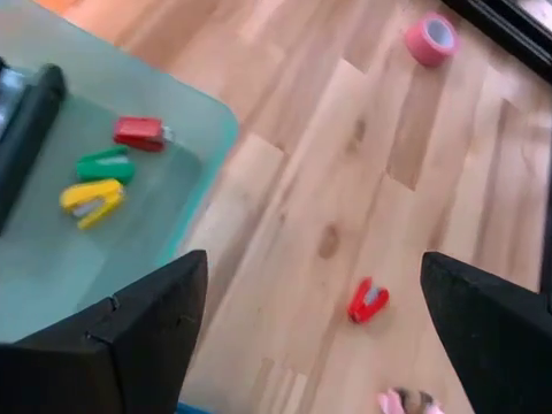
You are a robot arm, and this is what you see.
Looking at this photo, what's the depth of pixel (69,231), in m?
0.266 m

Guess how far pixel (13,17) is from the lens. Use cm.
24.3 cm

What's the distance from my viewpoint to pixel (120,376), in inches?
2.4 in

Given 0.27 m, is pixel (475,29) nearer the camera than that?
nope

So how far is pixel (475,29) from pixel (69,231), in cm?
58.6 cm

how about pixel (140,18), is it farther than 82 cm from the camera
nope

